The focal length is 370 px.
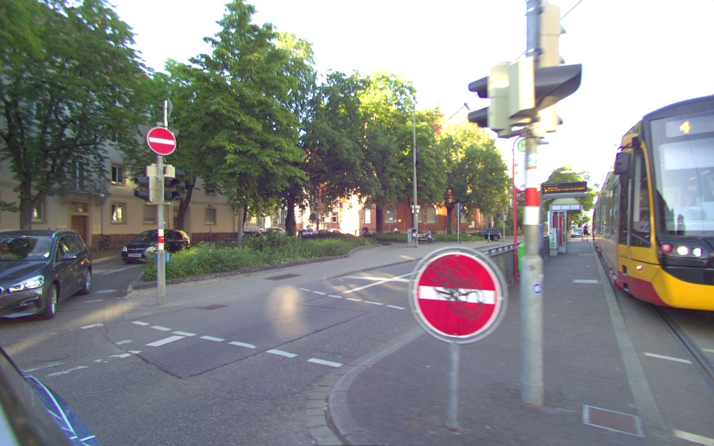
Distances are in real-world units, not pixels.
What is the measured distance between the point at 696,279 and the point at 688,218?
33.9 inches

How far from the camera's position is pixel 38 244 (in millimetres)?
8097

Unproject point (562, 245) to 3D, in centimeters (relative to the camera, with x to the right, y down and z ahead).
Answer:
(1092, 117, 1925)

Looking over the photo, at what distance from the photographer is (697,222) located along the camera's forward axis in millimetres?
5081

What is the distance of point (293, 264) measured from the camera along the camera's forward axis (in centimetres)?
1381

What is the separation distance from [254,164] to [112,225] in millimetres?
20966

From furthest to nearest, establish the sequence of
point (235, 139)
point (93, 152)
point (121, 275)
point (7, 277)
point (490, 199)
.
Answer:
point (490, 199) → point (93, 152) → point (235, 139) → point (121, 275) → point (7, 277)

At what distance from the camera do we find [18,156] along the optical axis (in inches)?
716

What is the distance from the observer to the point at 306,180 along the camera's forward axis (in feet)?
66.9

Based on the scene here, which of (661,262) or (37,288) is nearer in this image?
(661,262)

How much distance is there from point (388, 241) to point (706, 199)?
2316 centimetres

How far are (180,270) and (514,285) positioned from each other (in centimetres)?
897

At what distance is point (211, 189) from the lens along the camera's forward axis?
126ft

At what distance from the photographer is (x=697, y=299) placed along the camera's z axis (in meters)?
4.86

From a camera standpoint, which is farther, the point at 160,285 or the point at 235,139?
the point at 235,139

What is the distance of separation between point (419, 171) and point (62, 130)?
24.5 m

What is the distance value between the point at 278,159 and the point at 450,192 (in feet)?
82.2

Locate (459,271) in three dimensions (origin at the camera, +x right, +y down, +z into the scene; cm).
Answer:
(339, 152, 1170)

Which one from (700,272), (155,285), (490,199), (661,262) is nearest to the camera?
(700,272)

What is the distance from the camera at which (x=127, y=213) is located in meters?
30.1

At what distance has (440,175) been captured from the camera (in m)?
31.7

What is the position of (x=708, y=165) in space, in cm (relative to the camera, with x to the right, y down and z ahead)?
(618, -95, 641)

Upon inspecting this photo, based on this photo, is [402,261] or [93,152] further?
[93,152]
